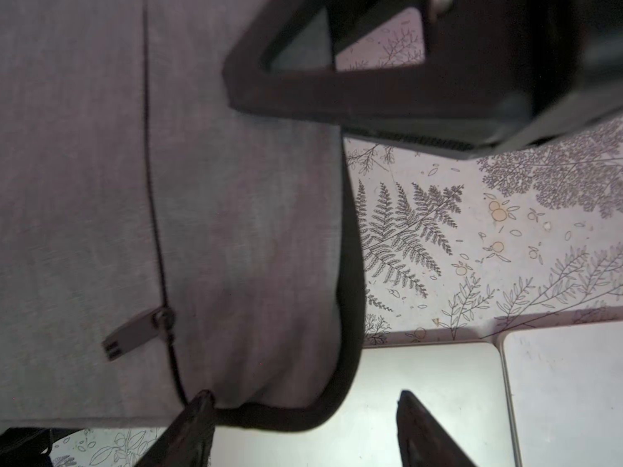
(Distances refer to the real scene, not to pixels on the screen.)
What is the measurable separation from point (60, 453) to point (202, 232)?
0.256 meters

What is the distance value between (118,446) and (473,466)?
0.855 feet

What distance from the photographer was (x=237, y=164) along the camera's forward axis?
9.5 cm

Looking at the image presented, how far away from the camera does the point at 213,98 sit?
0.099 meters

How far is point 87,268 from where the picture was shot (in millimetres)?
106

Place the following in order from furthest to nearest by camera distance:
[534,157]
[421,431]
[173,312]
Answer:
[534,157], [173,312], [421,431]

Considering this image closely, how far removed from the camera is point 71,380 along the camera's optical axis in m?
0.108

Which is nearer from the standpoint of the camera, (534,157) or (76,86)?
(76,86)

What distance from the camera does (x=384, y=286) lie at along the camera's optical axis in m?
0.217

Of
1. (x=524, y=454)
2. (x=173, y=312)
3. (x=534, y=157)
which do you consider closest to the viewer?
(x=173, y=312)

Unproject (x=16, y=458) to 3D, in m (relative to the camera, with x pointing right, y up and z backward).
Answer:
(-0.180, -0.129, -0.164)

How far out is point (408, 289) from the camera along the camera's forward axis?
0.216 m

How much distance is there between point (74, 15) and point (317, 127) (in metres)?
0.120

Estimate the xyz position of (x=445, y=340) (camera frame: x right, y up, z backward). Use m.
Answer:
(0.101, -0.076, -0.209)

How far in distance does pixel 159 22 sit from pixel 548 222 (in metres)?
0.272

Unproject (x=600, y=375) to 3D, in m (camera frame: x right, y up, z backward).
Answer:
(0.208, -0.095, -0.199)

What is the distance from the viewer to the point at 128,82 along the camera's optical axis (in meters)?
0.108

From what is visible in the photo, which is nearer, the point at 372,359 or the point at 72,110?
the point at 72,110

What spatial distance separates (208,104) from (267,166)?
3.2 centimetres

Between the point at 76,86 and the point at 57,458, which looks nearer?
the point at 76,86

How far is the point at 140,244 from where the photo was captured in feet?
0.332

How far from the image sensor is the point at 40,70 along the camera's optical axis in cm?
12.0

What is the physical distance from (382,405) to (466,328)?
82 millimetres
